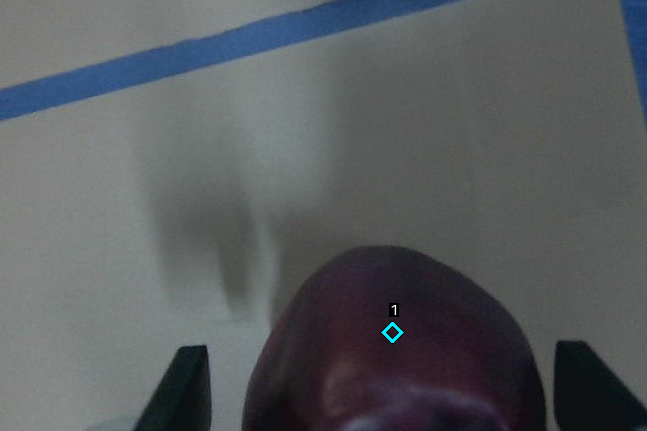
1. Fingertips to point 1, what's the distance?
2.2 cm.
